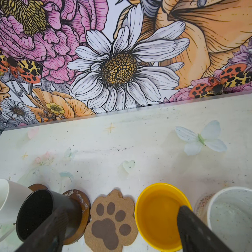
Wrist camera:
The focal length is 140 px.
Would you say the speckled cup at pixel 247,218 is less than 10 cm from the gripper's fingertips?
nope
